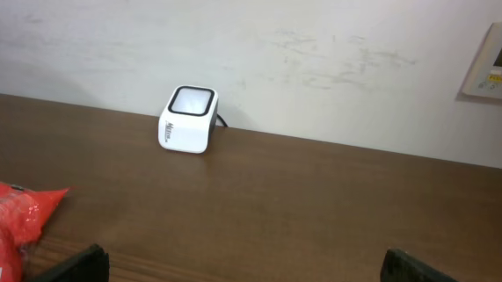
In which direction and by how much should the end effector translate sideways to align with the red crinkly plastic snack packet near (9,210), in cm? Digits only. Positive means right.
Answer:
-23.5
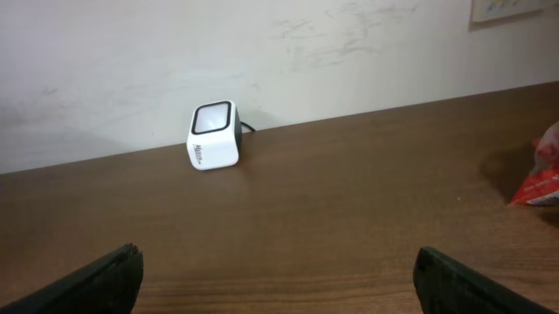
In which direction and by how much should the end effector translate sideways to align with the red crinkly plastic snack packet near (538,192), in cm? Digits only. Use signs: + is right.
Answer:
27.2
